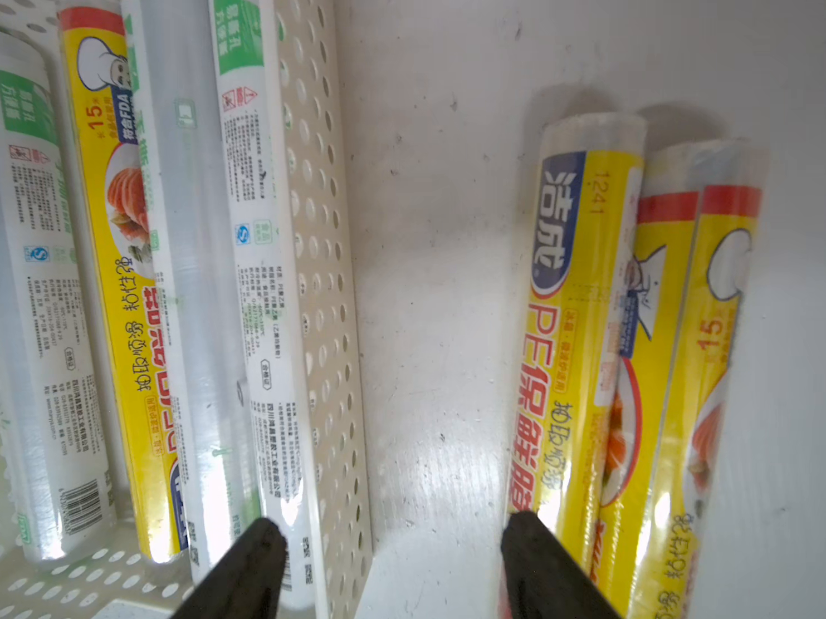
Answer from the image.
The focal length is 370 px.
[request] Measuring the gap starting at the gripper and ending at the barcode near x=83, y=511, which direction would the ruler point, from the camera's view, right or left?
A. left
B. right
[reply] A.
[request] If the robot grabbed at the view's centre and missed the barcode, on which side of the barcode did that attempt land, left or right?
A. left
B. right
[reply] B.
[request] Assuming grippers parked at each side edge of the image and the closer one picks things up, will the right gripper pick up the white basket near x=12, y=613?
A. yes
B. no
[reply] B.
